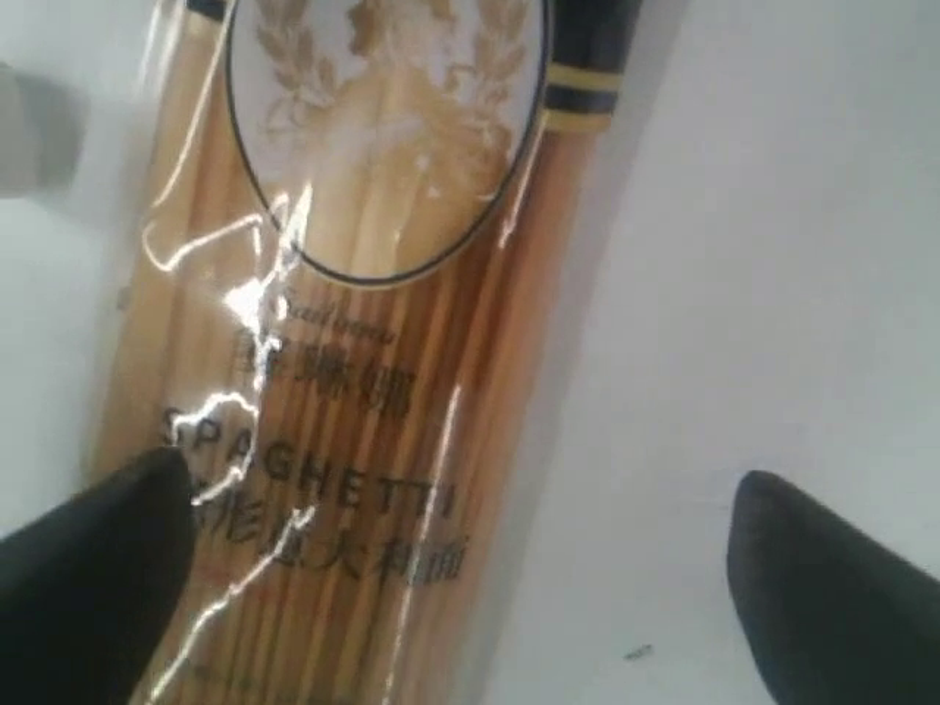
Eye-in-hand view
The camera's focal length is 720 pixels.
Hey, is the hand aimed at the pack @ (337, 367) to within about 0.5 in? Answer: no
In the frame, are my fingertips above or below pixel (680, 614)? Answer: In the frame, the fingertips are above pixel (680, 614).
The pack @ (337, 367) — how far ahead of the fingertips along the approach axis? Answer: Something like 0.019 m.
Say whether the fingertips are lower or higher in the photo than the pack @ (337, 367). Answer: The fingertips are lower in the photo.
